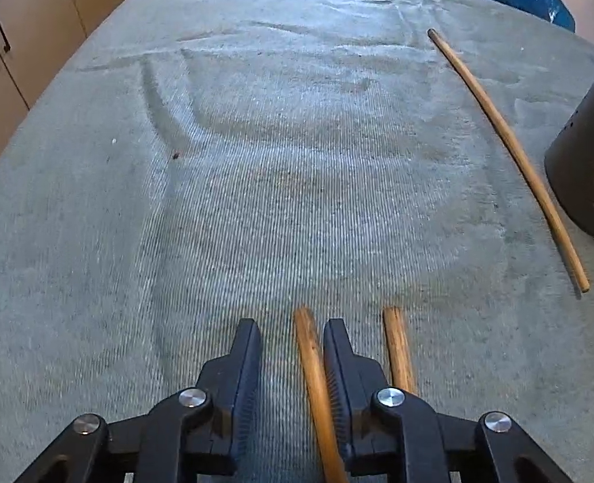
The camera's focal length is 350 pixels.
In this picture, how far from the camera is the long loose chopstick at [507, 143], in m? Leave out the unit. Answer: 0.188
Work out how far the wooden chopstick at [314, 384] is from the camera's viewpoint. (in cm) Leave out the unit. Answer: 12.0
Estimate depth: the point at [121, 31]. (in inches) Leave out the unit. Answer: 9.9
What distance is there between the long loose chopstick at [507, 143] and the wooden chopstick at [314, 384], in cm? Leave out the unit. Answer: 18.2
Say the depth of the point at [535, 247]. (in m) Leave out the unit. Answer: 0.154
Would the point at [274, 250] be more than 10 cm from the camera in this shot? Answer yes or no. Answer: Yes.
